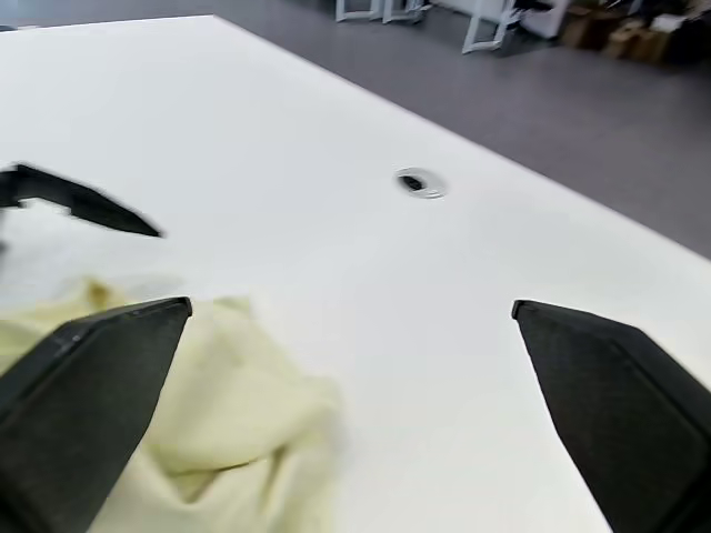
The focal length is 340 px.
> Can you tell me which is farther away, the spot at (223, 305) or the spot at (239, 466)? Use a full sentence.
Ranking the spot at (223, 305) and the spot at (239, 466) by depth, the farther comes out as the spot at (223, 305).
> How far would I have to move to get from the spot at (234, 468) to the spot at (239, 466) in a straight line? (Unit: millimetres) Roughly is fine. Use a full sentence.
The spot at (234, 468) and the spot at (239, 466) sit about 2 millimeters from each other.
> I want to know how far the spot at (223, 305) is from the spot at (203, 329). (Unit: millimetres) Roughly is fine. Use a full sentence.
Measured in 3D, the distance from the spot at (223, 305) to the spot at (203, 329) is 25 millimeters.
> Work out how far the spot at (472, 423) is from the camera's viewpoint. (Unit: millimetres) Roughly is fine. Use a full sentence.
The range from the camera to the spot at (472, 423) is 196 millimeters.
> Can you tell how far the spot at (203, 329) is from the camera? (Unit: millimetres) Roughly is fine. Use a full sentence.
The spot at (203, 329) lies at roughly 204 millimeters from the camera.
